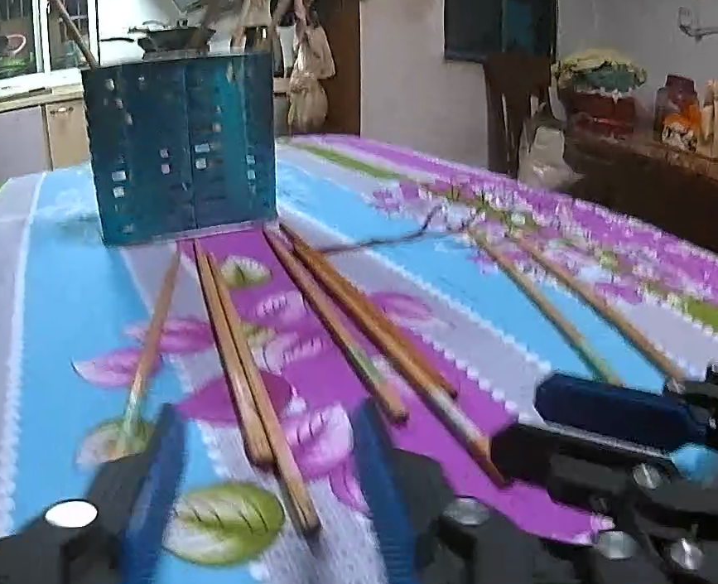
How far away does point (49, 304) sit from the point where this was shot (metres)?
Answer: Its depth is about 0.26 m.
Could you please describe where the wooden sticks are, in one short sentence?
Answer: The wooden sticks are lying on the patterned tablecloth.
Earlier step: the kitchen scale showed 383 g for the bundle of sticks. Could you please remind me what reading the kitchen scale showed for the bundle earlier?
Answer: The kitchen scale showed 383 g for the bundle.
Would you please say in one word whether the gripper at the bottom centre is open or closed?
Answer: Open
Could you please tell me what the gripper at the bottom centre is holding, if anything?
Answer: Nothing
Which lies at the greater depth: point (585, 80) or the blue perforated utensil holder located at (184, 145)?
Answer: Point (585, 80), it's more distant.
